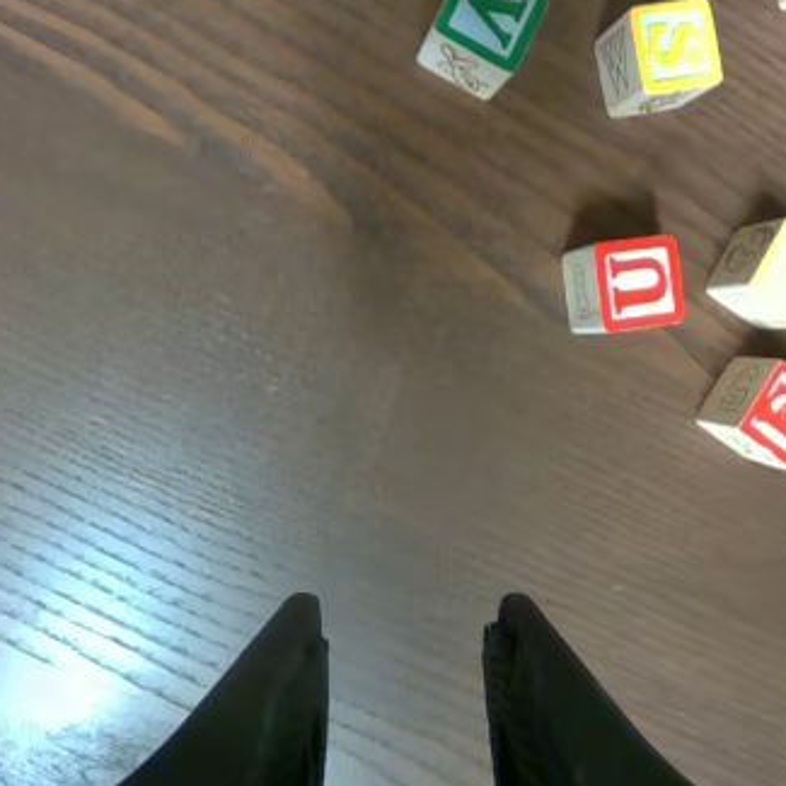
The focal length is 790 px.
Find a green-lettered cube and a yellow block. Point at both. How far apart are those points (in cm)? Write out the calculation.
Green-lettered cube: at (482, 32), depth ≈ 25.3 cm
Yellow block: at (675, 25), depth ≈ 26.4 cm
Offset across the image ≈ 6.7 cm
Depth offset = 26.4 - 25.3 = 1.1 cm
Distance = √(offset across the image² + depth offset²) = √(6.7² + 1.1²) = 6.8 cm
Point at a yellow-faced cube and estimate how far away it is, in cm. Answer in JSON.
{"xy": [784, 267], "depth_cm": 27.2}
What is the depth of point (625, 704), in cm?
30.1
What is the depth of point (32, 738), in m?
0.267
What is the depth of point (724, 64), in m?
0.301
